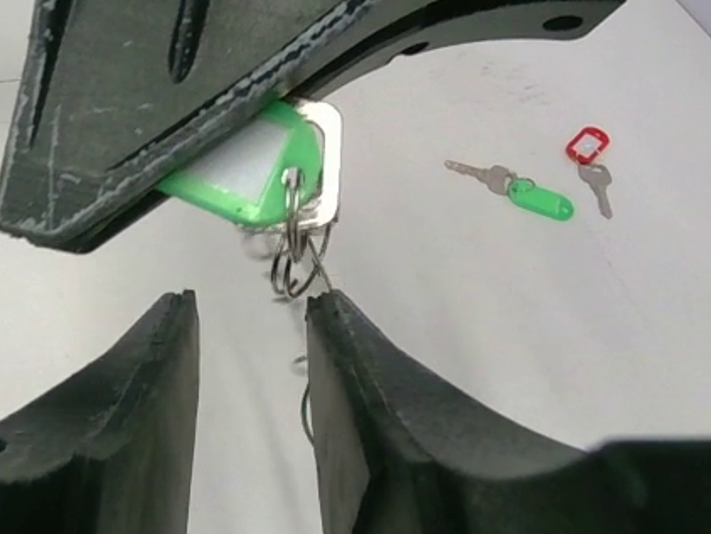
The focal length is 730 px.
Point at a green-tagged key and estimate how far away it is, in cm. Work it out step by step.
Location: (538, 199)
Edge pixels: (509, 186), (571, 215)
Span in the image = sqrt((571 - 509)^2 + (215 - 186)^2) = 68 px
True span: about 4.8 cm
Distance = focal length * true span / span in the image = 730 * 4.8 / 68 = 51.5 cm
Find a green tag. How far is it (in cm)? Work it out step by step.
Location: (229, 182)
Edge pixels: (208, 210), (318, 135)
Span in the image = sqrt((318 - 208)^2 + (210 - 135)^2) = 133 px
True span: about 2.3 cm
Distance = focal length * true span / span in the image = 730 * 2.3 / 133 = 12.6 cm
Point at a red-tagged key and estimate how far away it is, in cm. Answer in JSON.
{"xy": [587, 144], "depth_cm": 56.9}
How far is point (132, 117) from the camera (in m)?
0.120
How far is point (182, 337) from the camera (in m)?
0.118
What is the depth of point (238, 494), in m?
0.374
